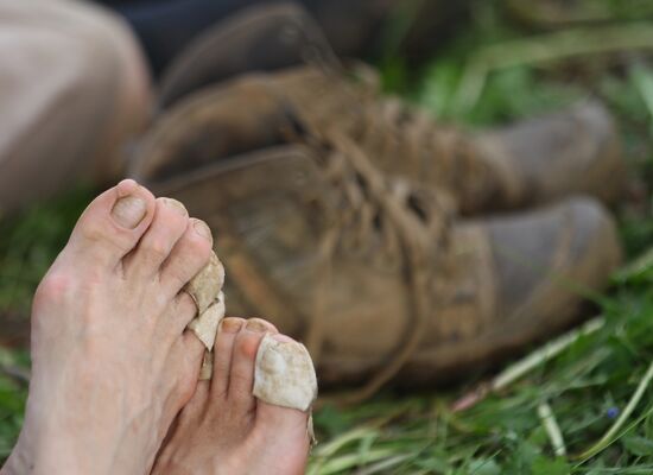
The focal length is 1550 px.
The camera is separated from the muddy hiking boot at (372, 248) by 88.1 cm.
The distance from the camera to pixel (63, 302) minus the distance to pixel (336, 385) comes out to -21.5 cm.
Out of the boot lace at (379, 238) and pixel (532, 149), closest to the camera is the boot lace at (379, 238).
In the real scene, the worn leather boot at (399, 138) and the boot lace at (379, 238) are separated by 11.9 cm, point to point.
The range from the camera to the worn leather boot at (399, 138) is 98.7 cm.
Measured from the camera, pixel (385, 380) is 87.1 cm away.
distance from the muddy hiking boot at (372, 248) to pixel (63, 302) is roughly 25.4 cm
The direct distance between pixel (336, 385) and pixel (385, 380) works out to 3.1 cm.
